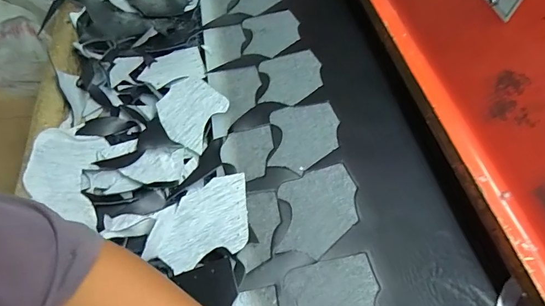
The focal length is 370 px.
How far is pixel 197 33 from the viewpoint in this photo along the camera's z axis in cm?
65.3

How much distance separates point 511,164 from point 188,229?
14.26 inches

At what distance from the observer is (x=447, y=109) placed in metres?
0.480

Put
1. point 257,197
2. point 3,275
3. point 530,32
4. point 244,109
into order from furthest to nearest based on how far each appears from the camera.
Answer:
point 244,109 → point 257,197 → point 530,32 → point 3,275

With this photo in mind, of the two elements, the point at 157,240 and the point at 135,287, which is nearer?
the point at 135,287

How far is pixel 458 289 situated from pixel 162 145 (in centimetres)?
39.8

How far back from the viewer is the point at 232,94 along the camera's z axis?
558 mm

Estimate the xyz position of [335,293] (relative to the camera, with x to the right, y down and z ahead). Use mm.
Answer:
(68, 152, 408)

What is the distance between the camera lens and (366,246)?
1.450 ft

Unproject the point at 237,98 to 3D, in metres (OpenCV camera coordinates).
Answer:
(-0.053, -0.082, 0.556)

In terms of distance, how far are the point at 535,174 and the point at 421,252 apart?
5.70 inches

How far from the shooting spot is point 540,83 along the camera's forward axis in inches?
14.36

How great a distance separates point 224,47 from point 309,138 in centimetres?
22.4

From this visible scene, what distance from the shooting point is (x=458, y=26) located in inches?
18.54

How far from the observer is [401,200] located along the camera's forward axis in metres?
0.484

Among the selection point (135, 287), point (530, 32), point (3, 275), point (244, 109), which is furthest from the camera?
point (244, 109)

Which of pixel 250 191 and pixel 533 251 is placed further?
pixel 250 191

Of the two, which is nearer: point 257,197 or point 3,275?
point 3,275

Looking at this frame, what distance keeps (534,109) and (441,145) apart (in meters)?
0.125

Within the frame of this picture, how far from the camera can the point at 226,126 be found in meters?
0.515

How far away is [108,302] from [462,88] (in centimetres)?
44.0

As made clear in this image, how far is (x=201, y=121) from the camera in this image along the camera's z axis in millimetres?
527

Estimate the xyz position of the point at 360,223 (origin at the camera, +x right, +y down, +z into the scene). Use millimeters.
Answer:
(107, 86, 459)
